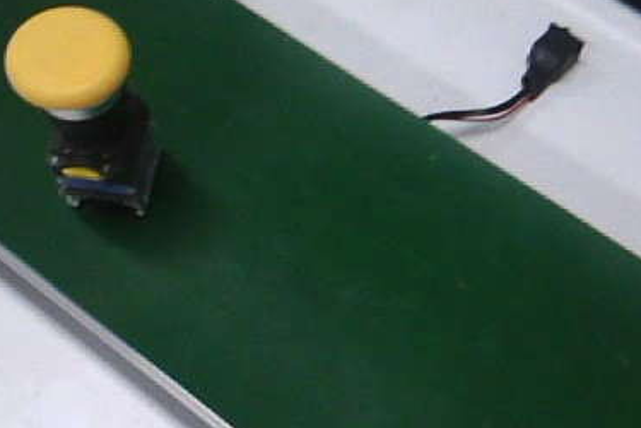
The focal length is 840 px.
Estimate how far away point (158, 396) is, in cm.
36.4
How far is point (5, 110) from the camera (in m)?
0.34
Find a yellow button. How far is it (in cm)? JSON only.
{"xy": [69, 57], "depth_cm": 23.5}
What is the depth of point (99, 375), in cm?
36.7
